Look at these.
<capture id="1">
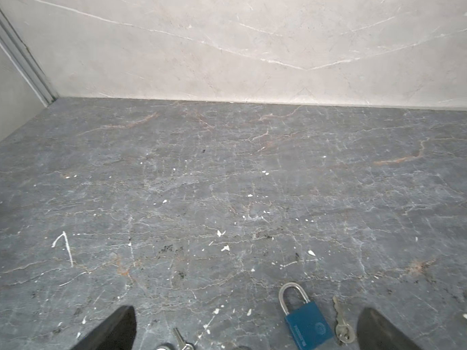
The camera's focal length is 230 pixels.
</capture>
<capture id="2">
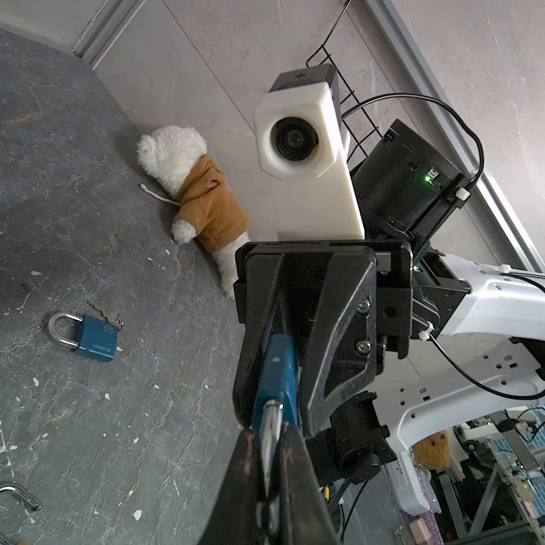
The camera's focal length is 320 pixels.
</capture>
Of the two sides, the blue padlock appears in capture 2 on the left.
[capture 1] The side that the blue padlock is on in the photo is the right.
